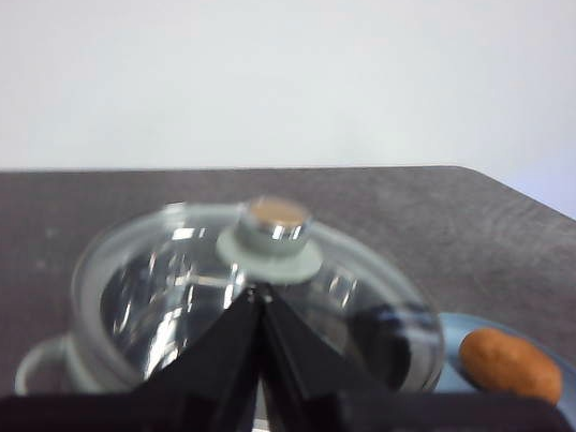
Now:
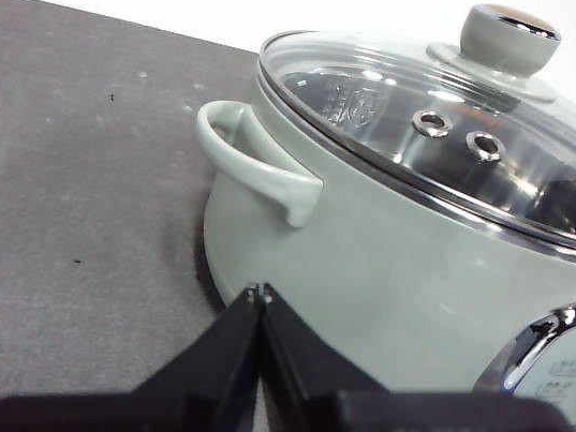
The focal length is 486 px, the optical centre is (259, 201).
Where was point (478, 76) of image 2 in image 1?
[257, 272]
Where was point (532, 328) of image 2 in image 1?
out of view
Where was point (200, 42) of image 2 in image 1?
[49, 175]
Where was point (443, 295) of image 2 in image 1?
out of view
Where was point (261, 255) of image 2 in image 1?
out of view
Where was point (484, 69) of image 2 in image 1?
[260, 261]
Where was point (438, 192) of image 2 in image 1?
hidden
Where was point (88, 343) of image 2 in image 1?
out of view
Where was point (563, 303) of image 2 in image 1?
out of view
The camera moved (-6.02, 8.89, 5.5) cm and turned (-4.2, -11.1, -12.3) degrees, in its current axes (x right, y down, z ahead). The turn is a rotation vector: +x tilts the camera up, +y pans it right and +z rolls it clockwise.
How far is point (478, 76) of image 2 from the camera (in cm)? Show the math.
Match in image 1: (257, 272)
Lens distortion: small
With the camera's turn undone = (257, 272) rotated by (4.2, 11.1, 12.3) degrees = (340, 245)
Shift in y = 245 - 76 = 169 px
Pixels from centre = 245 - 201 = 44 px
Depth = (focal length · move down - pixels from centre · move ahead) / shift = (486 · 8.89 - 44 · 5.5) / 169 = (4320.54 - 242) / 169 = 4078.54 / 169 = 24.1 cm
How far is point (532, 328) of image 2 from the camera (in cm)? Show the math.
Match in image 1: out of view, so can't triangulate
Estimated depth ≈ 19.5 cm
